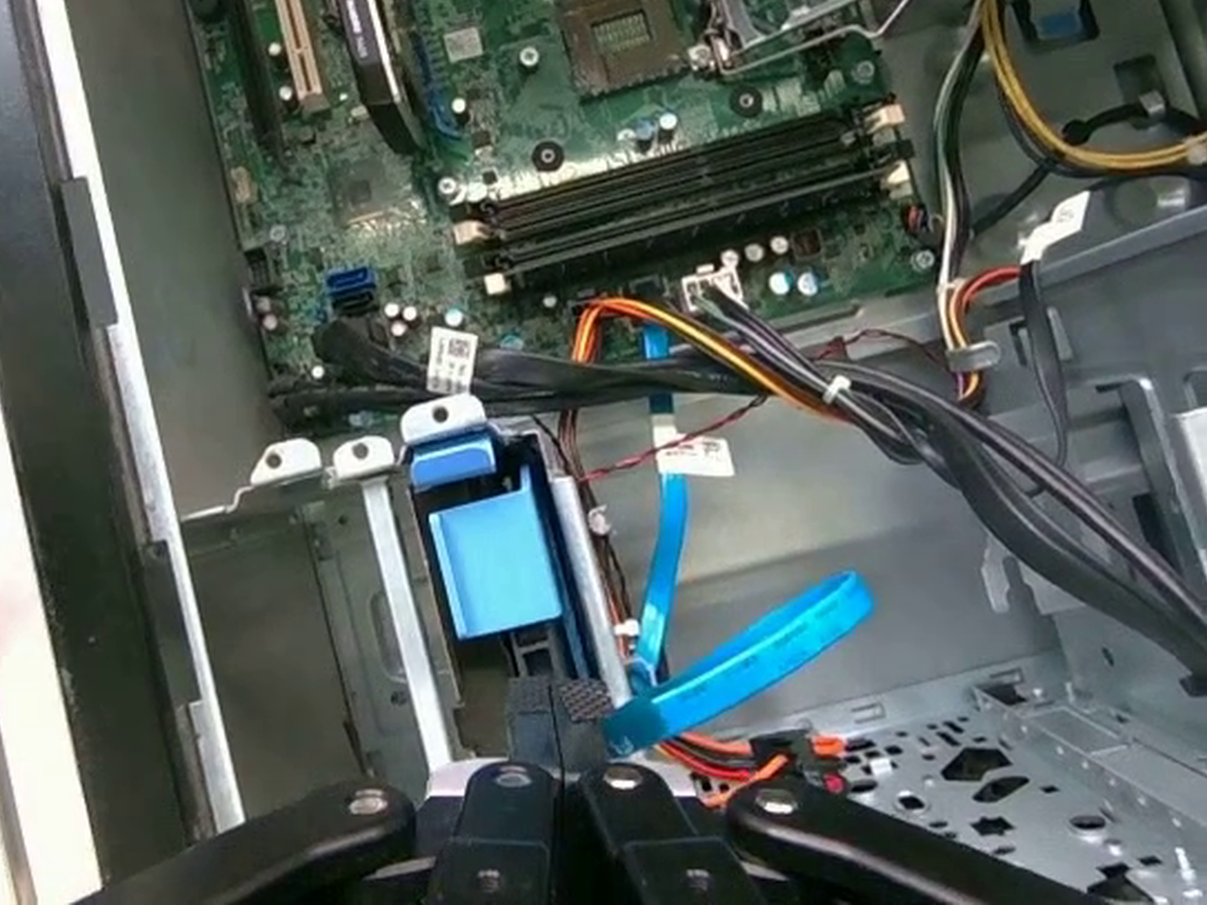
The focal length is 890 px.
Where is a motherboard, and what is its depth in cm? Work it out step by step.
Pixel: (527, 76)
Opposite edges: (216, 128), (886, 24)
Apparent size = sqrt((886 - 216)^2 + (128 - 24)^2) = 678 px
True size: about 24.7 cm
Depth = focal length * true size / apparent size = 890 * 24.7 / 678 = 32.4 cm
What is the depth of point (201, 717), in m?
0.171
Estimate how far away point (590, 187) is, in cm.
31.4
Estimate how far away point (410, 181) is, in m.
0.330
